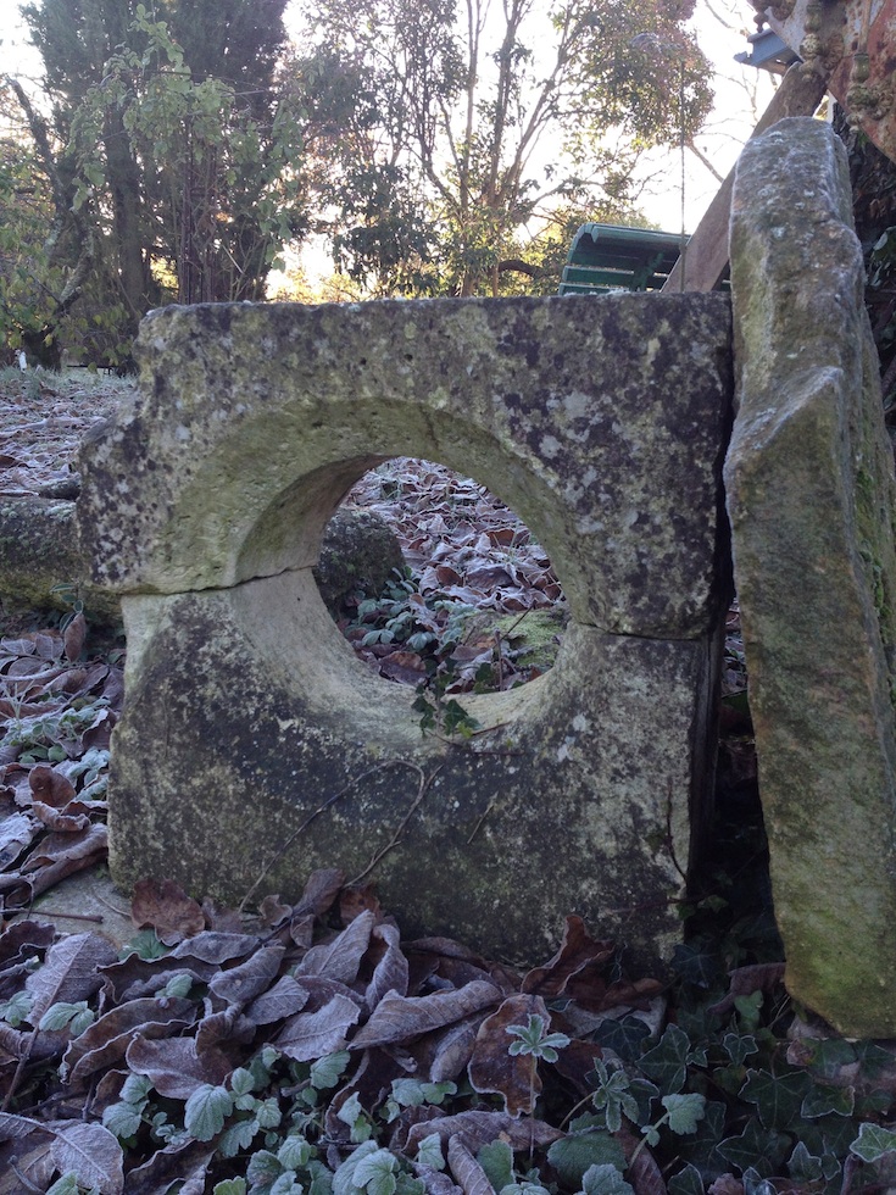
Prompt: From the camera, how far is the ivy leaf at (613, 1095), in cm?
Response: 83.4 cm.

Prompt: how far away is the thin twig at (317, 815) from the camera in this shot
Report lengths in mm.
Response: 995 mm.

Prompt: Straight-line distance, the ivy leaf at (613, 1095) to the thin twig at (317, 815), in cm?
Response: 32.2 cm.

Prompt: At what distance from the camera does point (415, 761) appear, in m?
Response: 0.997 m.

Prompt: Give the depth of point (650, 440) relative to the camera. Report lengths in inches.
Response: 35.1 in.

